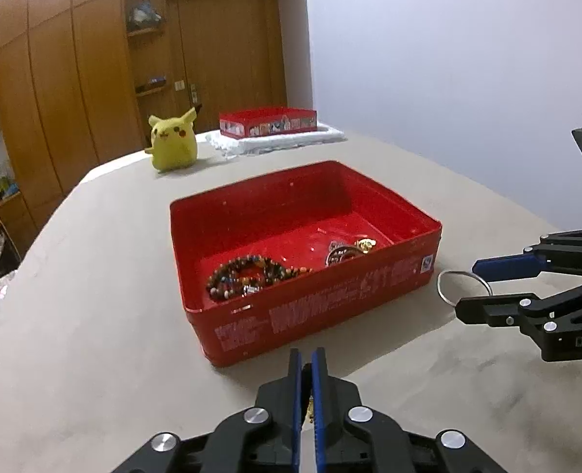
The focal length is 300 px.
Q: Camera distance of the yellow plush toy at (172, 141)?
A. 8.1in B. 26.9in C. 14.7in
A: B
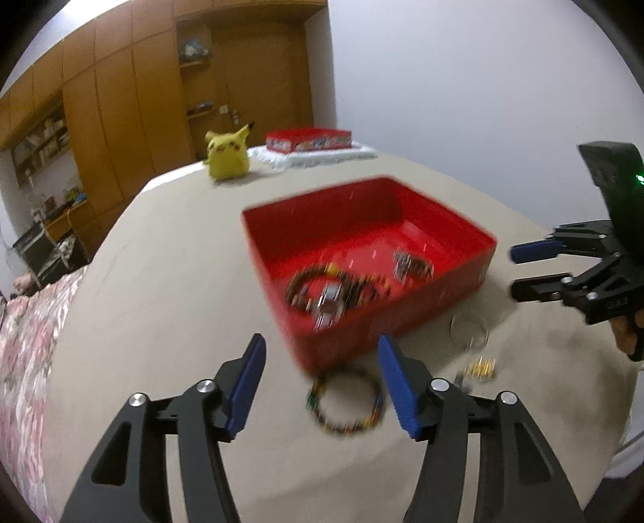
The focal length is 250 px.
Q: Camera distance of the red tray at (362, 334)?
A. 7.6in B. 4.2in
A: A
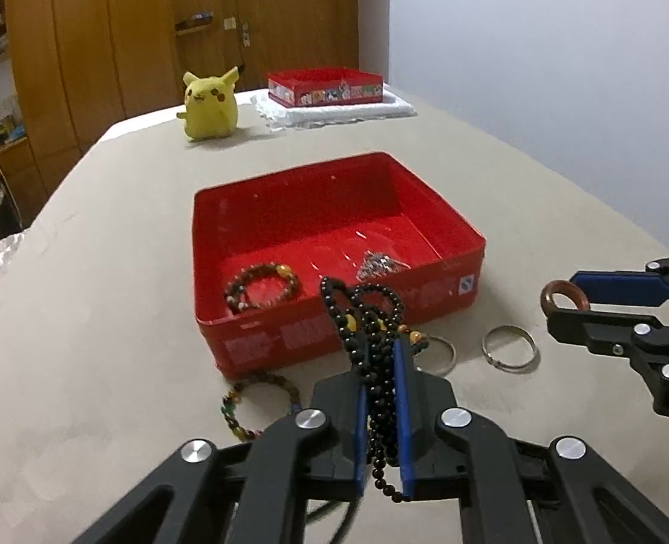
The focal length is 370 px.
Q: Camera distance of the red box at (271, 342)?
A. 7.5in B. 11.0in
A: B
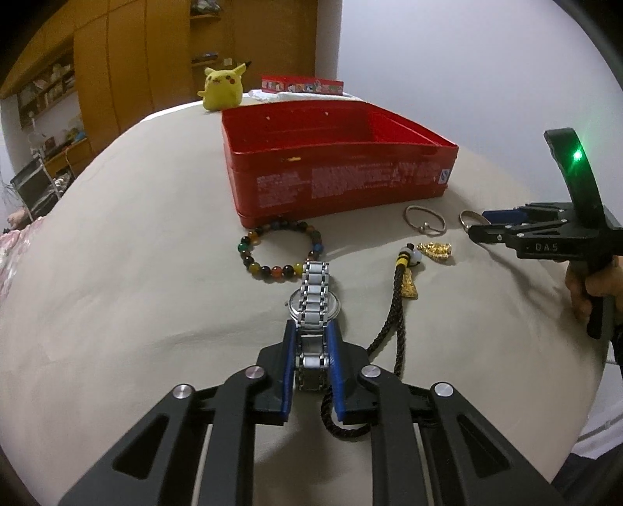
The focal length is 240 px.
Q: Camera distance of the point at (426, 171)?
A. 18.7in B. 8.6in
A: B
